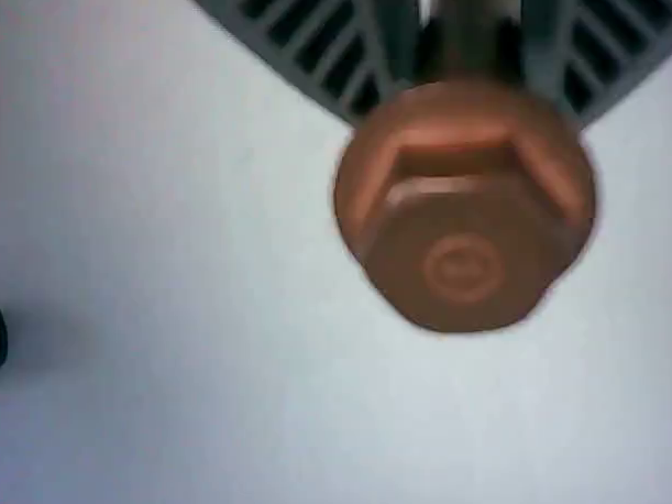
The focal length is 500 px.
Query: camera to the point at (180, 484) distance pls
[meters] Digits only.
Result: 0.298
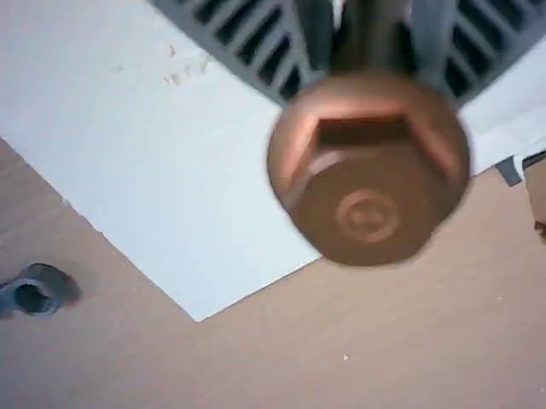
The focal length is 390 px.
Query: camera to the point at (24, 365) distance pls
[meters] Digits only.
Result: 0.281
